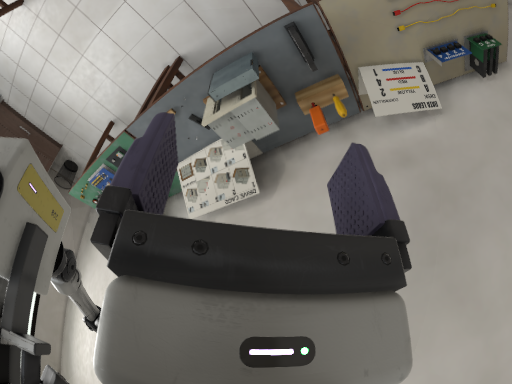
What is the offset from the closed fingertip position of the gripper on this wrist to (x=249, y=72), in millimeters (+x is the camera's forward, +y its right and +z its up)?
(518, -22, 338)

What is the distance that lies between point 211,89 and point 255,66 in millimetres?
161

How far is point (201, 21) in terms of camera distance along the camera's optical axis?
1249mm

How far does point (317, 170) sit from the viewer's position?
0.940 metres

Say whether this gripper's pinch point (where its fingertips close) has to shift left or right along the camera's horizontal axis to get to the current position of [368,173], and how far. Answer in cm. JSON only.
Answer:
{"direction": "right", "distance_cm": 5.3}

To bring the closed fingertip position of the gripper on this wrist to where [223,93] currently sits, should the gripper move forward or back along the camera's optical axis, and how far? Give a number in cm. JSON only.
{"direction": "forward", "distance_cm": 57.8}

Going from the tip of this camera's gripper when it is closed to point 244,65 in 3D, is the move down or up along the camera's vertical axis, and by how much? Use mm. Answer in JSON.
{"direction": "up", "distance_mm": 384}

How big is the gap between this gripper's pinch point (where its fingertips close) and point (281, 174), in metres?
0.919

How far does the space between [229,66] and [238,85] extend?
127mm

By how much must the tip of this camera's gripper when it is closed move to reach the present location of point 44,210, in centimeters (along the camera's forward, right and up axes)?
(27.4, -51.2, -6.7)

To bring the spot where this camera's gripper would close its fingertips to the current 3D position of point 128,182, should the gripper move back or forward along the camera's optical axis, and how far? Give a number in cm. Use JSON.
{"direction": "back", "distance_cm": 5.2}

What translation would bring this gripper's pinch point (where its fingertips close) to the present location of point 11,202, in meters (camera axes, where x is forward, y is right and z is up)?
(0.152, -0.483, -0.043)

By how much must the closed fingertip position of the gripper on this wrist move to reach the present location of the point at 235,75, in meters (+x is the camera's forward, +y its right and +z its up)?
(0.540, -0.067, 0.340)

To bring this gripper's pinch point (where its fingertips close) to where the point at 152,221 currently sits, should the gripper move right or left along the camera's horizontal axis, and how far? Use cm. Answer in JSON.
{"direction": "left", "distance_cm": 3.3}

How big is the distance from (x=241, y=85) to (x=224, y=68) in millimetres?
145

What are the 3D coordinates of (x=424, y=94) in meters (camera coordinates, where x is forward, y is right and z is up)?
(0.680, 0.640, 0.370)

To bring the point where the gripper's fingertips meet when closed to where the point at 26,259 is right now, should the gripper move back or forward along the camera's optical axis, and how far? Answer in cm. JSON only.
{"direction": "forward", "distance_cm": 16.9}

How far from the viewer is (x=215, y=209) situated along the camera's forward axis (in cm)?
107.4

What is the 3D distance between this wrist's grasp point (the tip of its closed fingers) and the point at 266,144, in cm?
99.5

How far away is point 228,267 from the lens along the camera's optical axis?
6.0cm
